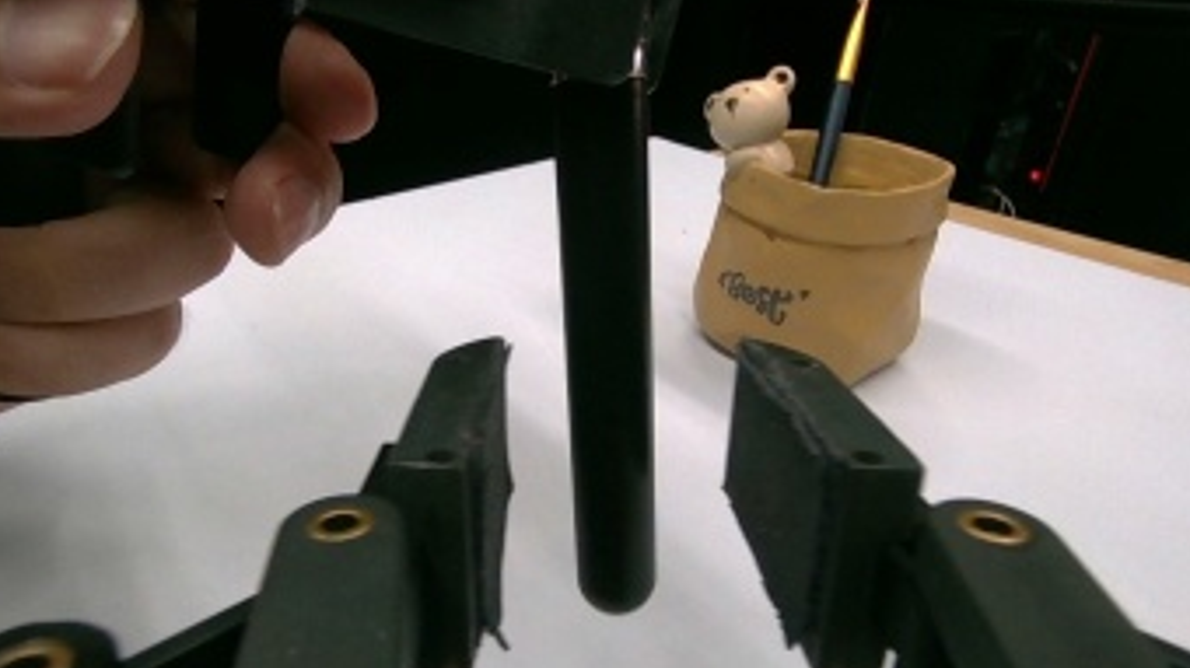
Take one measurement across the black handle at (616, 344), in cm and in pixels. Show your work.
Actual span ≈ 1.1 cm
Opposite edges: (565, 346), (649, 343)
Apparent span = √((649 − 565)² + (346 − 343)²) = 84 px
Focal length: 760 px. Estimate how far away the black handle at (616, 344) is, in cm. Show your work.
Depth = focal length × actual span / apparent span = 760 × 1.1 / 84 = 10.0 cm
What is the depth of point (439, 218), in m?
0.439
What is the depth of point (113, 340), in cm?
14.3
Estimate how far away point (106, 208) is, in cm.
13.5
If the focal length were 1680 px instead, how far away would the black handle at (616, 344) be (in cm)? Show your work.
Depth = focal length × actual span / apparent span = 1680 × 1.1 / 84 = 22.0 cm
